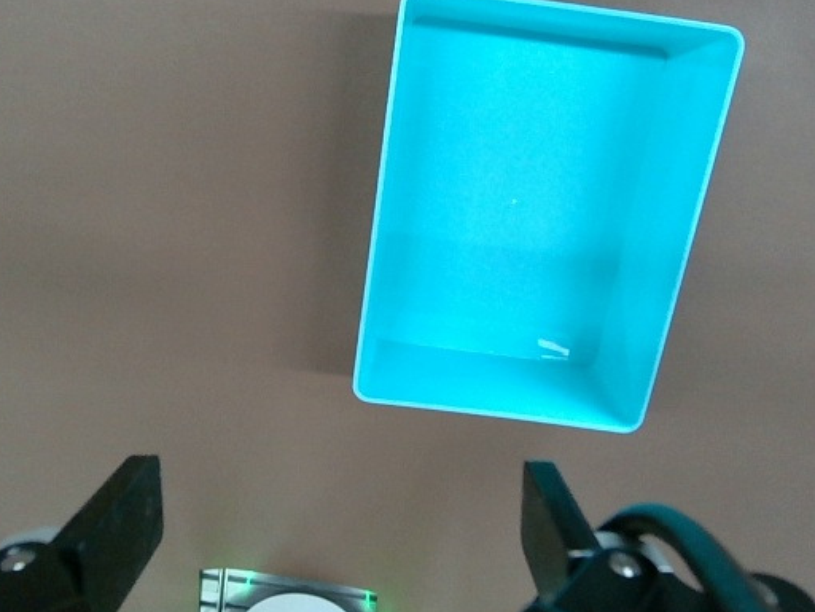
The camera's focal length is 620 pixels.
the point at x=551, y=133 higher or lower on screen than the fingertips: Higher
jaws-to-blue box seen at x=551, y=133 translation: Right: 0.16 m, up: 0.12 m, forward: 0.39 m
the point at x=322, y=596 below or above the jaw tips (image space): Below
